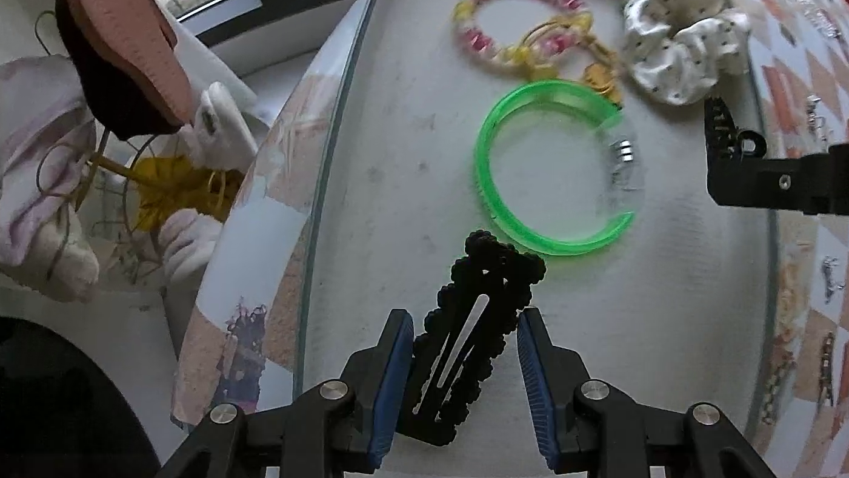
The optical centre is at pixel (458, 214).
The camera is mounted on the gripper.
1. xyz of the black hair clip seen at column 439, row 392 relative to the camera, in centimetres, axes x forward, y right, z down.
(12.0, -0.9, 5.9)
